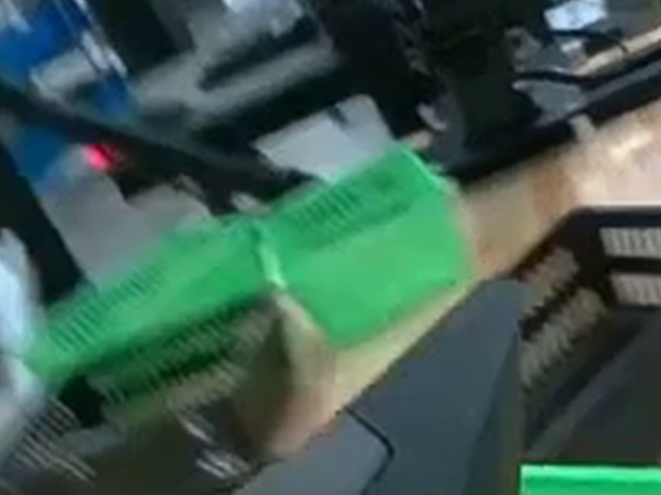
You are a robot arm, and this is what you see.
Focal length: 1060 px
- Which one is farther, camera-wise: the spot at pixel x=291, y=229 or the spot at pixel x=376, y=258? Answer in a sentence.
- It's the spot at pixel x=291, y=229.
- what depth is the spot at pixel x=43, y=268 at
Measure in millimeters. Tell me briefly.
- About 853 millimeters from the camera.
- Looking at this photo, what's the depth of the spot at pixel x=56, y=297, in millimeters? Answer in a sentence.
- The spot at pixel x=56, y=297 sits about 861 millimeters away.
